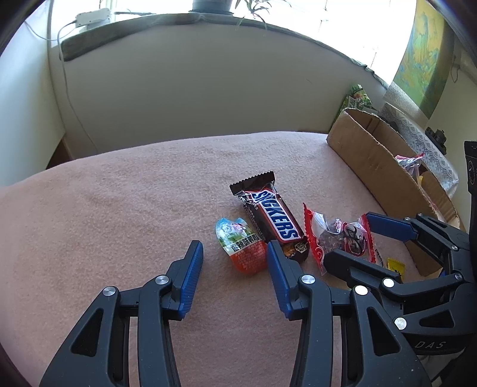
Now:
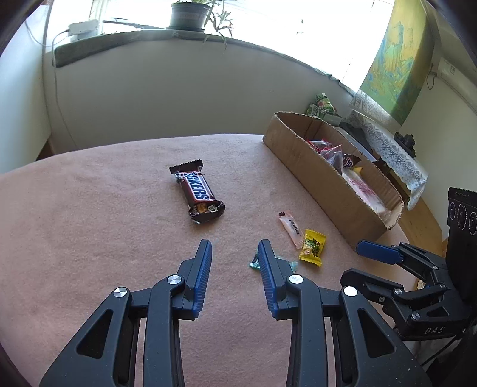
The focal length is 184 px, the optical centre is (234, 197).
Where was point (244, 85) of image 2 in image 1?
[281, 75]
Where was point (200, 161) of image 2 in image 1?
[271, 175]
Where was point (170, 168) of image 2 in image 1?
[232, 186]
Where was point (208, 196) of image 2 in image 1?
[296, 233]
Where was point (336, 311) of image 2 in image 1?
on the gripper
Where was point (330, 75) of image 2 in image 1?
[365, 66]
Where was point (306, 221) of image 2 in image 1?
[385, 247]
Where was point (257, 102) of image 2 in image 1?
[294, 93]
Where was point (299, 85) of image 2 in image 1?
[336, 76]
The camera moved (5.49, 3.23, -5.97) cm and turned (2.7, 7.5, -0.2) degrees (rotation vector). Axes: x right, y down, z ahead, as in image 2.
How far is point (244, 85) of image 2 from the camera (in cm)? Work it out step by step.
Match in image 1: (281, 75)
Lens distortion: too large to triangulate
Depth: about 63.2 cm
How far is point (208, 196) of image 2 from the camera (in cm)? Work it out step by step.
Match in image 1: (296, 233)
Lens distortion: small
Corrected for the turn = (296, 233) rotated by (-2.7, -7.5, 0.2) degrees = (271, 241)
Parallax in x = 271 - 208 = 63 px
Pixels from centre = 271 - 234 = 37 px
Depth = (focal length * move right - pixels from centre * move ahead) / parallax = (184 * 5.49 - 37 * (-5.97)) / 63 = (1010.16 - (-220.89)) / 63 = 1231.05 / 63 = 19.5 cm
